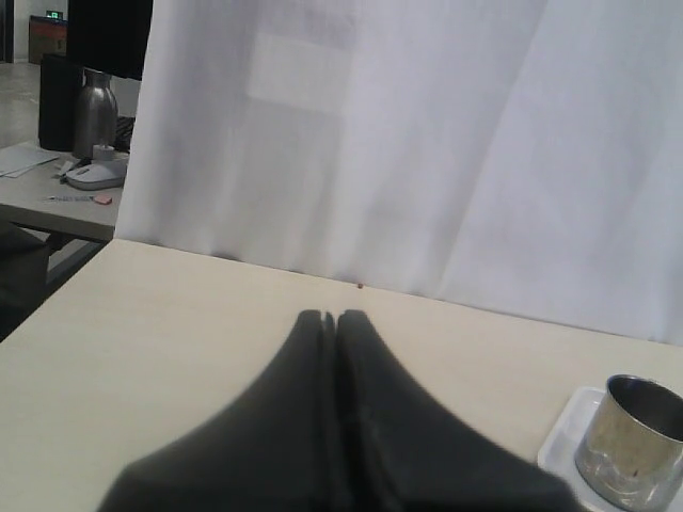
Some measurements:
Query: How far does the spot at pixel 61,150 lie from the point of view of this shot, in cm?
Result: 91.0
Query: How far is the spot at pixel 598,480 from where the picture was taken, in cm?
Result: 43.7
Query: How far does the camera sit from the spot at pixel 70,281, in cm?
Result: 55.6
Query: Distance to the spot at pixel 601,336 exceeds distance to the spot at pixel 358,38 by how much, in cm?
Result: 12.9
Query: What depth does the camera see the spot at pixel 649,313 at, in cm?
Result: 73.2
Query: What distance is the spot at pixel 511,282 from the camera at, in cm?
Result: 70.7
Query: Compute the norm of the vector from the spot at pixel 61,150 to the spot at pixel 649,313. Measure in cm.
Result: 95.5
